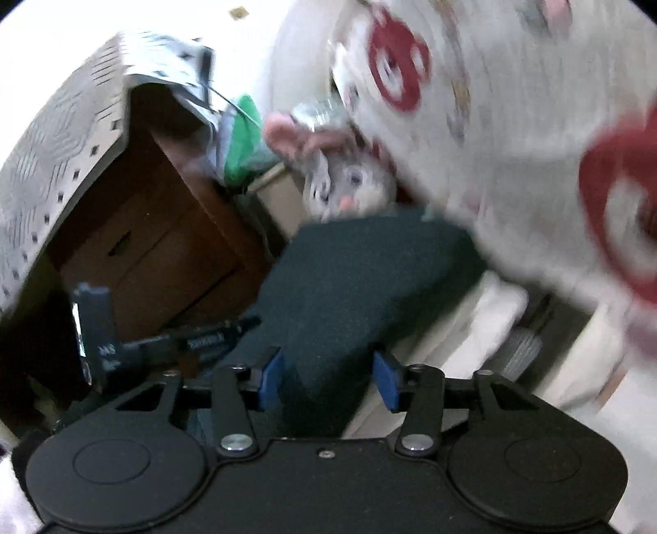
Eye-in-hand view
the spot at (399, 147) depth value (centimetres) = 56.2
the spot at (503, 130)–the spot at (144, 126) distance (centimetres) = 54.0
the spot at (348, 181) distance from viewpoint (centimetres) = 58.5
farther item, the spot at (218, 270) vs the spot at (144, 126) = spot at (218, 270)
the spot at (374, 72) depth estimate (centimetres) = 52.5
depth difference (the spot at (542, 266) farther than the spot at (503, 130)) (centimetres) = 6.4
